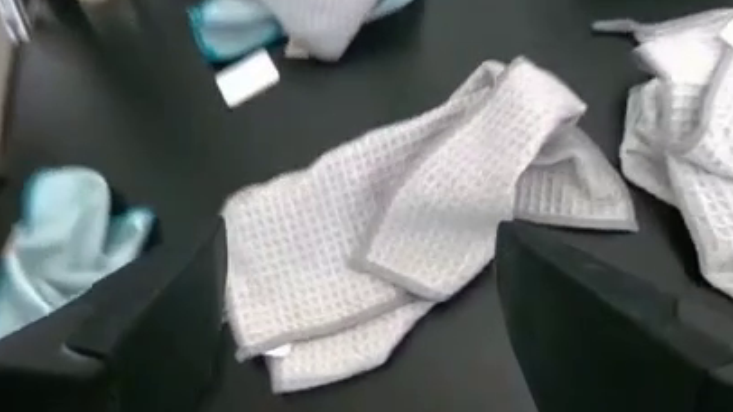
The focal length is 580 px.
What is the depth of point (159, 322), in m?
0.070
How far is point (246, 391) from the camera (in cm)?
37.2
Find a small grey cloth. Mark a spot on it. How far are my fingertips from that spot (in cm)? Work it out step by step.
Where the fingertips would meet: pixel (366, 239), depth ~ 10.9 cm
Small grey cloth: pixel (363, 234), depth ~ 38.0 cm
Ahead = object depth - fingertip depth = 38.0 - 10.9 = 27.1 cm
Right of the fingertips ~ 2.5 cm
Down from the fingertips ~ 4.3 cm
Distance = sqrt(ahead**2 + right**2 + down**2) = sqrt(27.1**2 + 2.5**2 + 4.3**2) = 27.6 cm
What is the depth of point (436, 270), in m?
0.355
